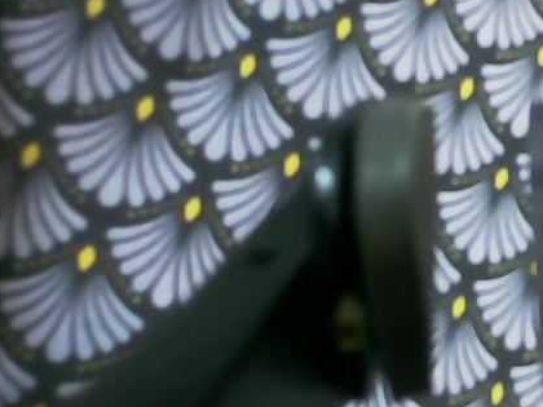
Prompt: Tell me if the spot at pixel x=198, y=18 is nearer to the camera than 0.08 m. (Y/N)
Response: N

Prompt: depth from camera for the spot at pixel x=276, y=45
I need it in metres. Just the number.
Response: 0.195

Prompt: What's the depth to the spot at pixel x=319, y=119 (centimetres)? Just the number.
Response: 19.6

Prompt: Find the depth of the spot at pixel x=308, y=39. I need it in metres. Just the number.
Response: 0.195

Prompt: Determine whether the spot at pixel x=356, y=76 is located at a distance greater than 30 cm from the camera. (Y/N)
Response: N

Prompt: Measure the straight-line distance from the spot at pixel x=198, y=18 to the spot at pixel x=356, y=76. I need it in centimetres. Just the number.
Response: 4.2

